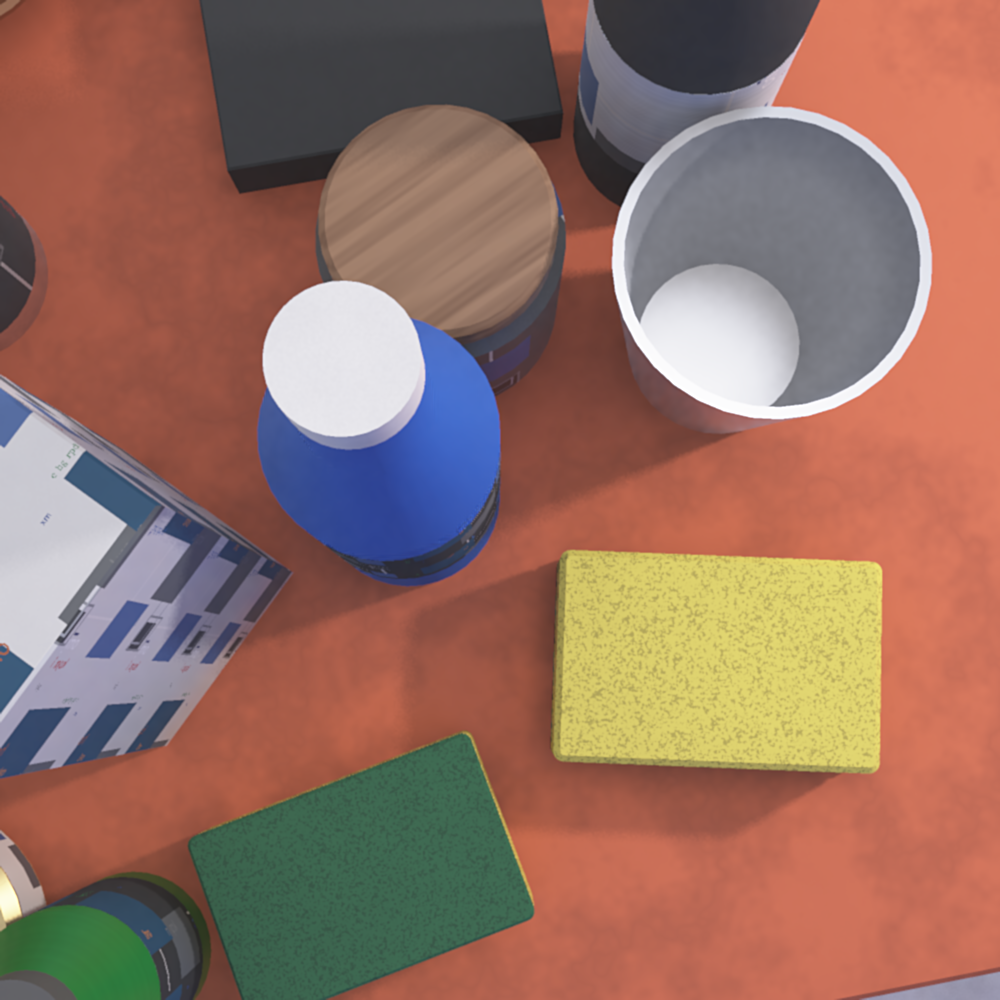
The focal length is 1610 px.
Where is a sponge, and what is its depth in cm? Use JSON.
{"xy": [717, 661], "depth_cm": 49.6}
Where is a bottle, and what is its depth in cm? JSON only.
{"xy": [379, 435], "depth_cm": 31.3}
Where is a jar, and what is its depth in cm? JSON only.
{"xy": [450, 231], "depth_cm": 44.1}
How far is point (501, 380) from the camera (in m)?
0.510
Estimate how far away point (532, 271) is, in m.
0.439
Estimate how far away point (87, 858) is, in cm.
52.2
